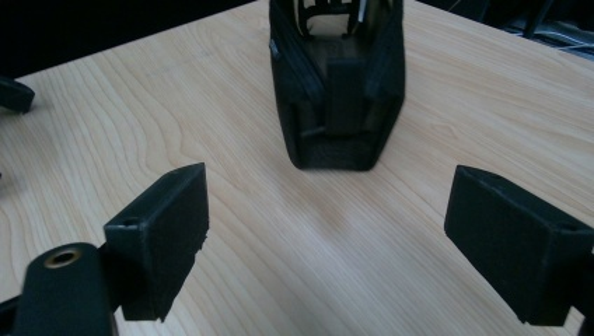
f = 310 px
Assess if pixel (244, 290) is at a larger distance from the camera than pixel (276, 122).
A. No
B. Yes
A
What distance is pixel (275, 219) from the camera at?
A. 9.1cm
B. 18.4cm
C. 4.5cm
B
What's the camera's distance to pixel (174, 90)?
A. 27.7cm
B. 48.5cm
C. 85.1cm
A
